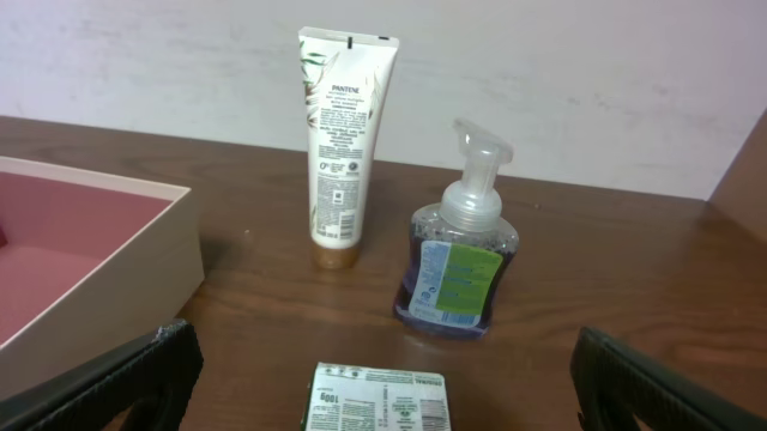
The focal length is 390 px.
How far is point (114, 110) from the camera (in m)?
0.592
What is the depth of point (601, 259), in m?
0.449
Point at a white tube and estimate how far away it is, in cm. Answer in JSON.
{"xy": [348, 59], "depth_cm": 29.7}
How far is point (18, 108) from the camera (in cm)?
59.4
